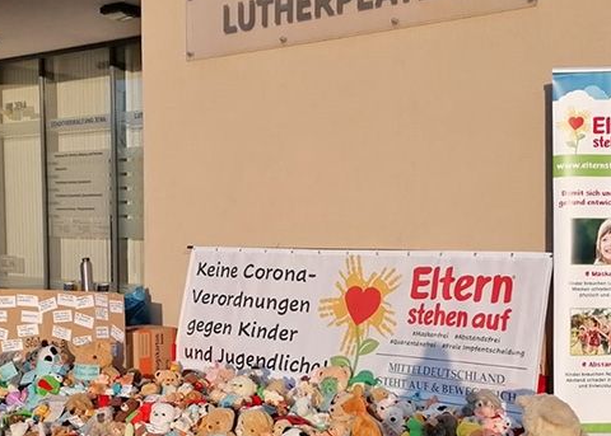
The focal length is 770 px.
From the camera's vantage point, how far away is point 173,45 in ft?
23.0

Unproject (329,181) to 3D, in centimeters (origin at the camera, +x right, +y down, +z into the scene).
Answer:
(19, -29, 604)

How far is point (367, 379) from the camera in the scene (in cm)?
516

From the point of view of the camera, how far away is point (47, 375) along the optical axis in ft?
18.7

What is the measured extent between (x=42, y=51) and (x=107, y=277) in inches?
129

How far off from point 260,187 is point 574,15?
110 inches

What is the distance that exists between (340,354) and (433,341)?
0.73 meters

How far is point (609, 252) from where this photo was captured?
15.3 feet

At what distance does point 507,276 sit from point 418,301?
0.64m

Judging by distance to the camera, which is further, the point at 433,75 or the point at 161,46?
the point at 161,46

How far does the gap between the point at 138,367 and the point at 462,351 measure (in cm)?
284

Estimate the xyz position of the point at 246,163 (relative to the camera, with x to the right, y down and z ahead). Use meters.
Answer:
(-0.51, -0.47, 6.55)

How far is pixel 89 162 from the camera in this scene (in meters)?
10.1

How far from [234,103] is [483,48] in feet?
7.45

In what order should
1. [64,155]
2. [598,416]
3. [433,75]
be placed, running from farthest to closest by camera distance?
[64,155], [433,75], [598,416]

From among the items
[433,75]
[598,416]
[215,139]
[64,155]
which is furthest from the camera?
[64,155]

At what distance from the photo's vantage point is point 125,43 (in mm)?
9695

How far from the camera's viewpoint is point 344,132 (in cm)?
594

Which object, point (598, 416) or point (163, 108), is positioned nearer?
point (598, 416)

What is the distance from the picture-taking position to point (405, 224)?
5.64 meters

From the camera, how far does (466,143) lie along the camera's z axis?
17.6 feet

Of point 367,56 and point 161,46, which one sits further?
point 161,46

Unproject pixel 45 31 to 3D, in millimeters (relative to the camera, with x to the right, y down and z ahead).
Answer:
(-3147, -2261, 9302)
